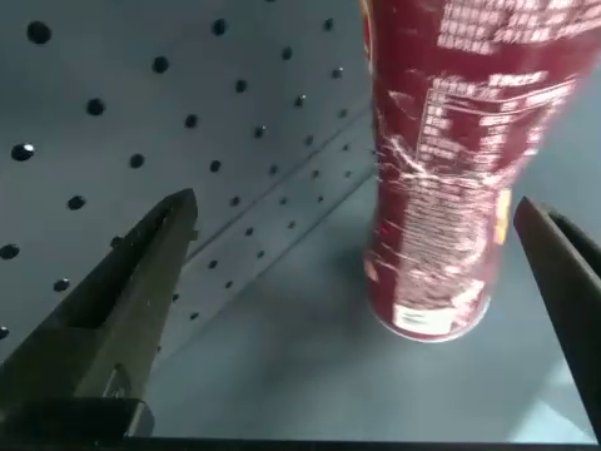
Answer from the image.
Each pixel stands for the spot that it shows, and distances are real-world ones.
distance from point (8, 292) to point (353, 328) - 0.15 m
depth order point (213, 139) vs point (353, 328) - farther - point (353, 328)
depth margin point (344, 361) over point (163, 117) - 0.06 m
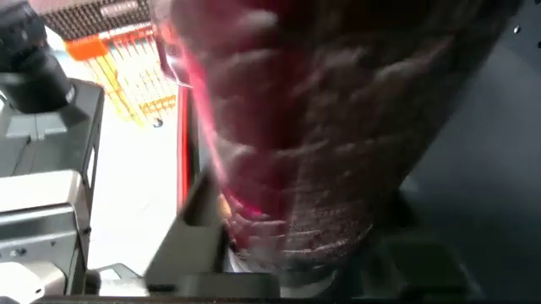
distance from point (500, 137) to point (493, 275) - 0.11 m
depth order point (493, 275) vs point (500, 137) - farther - point (500, 137)
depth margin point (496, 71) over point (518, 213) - 0.07 m
